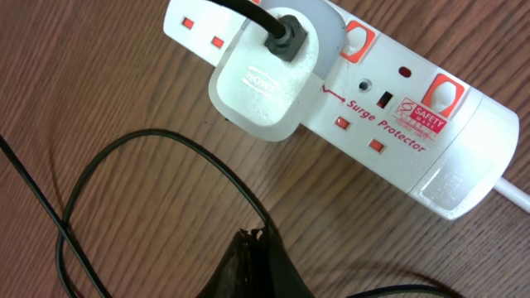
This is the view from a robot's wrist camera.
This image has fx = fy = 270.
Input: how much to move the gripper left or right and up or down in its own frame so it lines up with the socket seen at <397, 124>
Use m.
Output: 0.072 meters right and 0.023 meters up.
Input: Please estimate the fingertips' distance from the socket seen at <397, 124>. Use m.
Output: About 0.099 meters.
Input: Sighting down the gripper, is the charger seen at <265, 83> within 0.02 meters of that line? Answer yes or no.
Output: No
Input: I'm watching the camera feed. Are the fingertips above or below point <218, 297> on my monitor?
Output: Above.
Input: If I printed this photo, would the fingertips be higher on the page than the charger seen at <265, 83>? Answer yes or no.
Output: No.
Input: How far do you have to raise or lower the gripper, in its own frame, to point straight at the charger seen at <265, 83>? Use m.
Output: 0.047 meters up.
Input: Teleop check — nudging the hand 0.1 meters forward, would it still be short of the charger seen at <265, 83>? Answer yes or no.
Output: No
